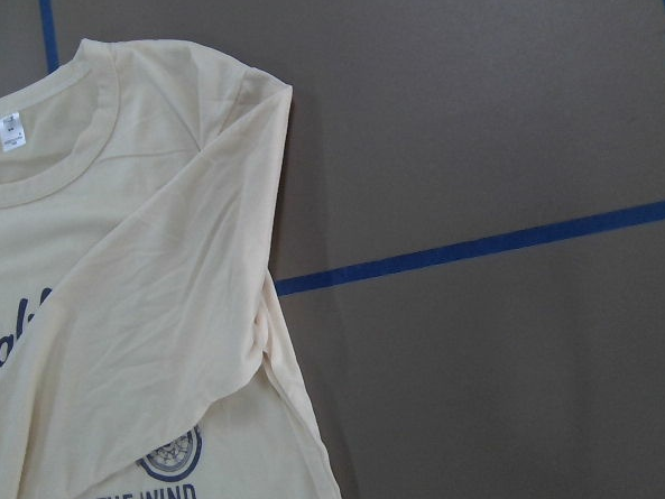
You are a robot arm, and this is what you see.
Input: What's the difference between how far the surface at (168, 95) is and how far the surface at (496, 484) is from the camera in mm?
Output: The surface at (168, 95) sits 68 mm further back.
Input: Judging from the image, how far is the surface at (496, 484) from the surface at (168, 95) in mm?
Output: It comes to 319 mm.
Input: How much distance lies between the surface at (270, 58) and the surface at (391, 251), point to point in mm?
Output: approx 150 mm
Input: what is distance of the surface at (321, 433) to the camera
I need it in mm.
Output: Around 314 mm.
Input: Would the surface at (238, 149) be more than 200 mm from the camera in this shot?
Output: yes
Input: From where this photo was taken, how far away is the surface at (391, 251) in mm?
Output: 311 mm, roughly.
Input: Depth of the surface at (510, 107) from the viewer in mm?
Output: 300 mm from the camera.
